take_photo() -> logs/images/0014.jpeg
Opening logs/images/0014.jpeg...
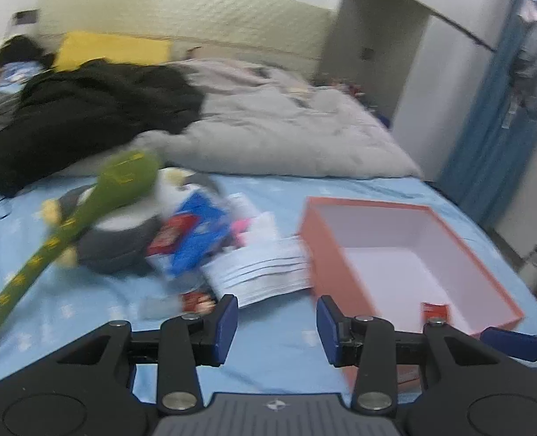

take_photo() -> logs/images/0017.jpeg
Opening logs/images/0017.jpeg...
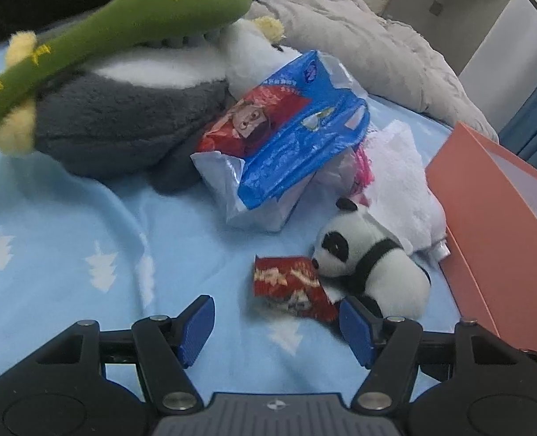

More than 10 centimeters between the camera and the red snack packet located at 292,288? Yes.
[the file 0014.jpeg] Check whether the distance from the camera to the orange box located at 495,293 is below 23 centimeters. No.
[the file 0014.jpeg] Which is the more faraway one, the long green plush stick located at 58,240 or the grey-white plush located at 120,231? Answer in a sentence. Between the long green plush stick located at 58,240 and the grey-white plush located at 120,231, the more distant from the lens is the grey-white plush.
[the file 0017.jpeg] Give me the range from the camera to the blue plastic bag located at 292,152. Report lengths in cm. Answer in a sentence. The camera depth at the blue plastic bag located at 292,152 is 23.7 centimeters.
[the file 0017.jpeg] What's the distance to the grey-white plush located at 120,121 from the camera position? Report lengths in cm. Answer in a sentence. The depth of the grey-white plush located at 120,121 is 18.9 centimeters.
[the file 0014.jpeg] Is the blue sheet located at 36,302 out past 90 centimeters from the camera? No.
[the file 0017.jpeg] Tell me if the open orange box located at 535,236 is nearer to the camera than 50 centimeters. Yes.
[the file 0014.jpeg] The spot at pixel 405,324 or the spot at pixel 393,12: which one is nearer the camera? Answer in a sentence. Out of the spot at pixel 405,324 and the spot at pixel 393,12, closest to the camera is the spot at pixel 405,324.
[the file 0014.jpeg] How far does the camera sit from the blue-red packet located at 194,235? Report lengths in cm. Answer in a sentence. Judging by eye, the blue-red packet located at 194,235 is 51.2 centimeters from the camera.
